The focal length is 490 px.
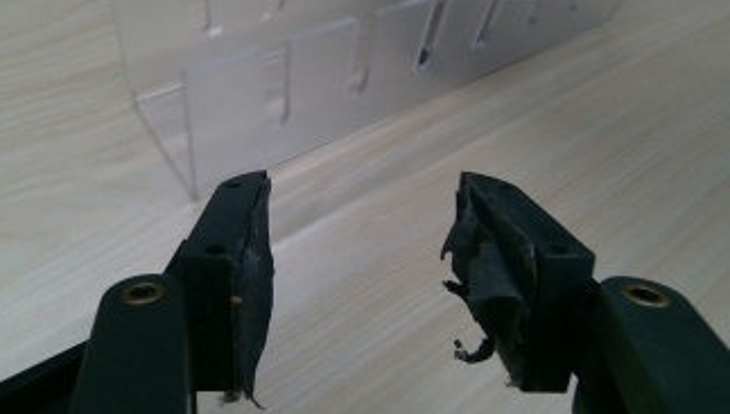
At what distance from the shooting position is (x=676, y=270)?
231 millimetres

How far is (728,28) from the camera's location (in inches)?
14.70

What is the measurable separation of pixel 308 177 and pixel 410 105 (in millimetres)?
71

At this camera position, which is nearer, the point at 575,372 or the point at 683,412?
the point at 683,412

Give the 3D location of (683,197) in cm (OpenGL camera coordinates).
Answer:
(16.0, 0.5, -26.0)

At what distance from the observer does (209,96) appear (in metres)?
0.16

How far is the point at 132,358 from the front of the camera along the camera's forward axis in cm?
5.7

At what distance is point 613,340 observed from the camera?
67 mm

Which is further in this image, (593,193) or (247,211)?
(593,193)

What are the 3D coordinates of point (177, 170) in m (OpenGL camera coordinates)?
(-0.080, 0.015, -0.203)

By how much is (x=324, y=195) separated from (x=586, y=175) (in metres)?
0.14

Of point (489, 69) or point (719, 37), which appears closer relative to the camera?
point (489, 69)

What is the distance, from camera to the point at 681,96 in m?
0.31

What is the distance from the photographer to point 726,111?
0.31m

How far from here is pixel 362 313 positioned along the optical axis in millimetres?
187

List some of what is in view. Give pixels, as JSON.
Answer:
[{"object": "acrylic rack", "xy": [319, 64]}]

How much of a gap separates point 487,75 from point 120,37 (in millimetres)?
194

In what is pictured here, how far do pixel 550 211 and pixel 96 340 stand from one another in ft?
0.70
